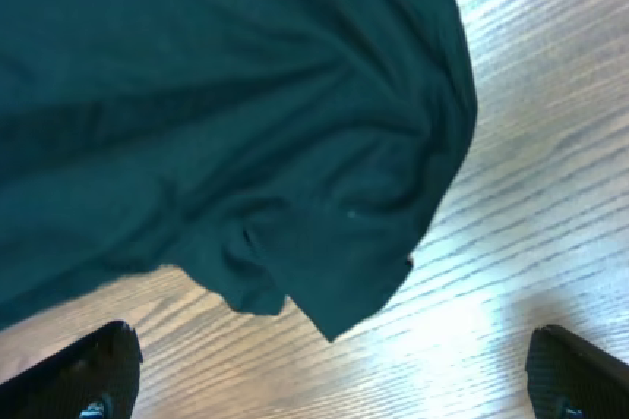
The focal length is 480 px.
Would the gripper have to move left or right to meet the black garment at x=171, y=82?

left

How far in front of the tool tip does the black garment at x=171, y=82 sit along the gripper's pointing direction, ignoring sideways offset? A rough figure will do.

24 cm

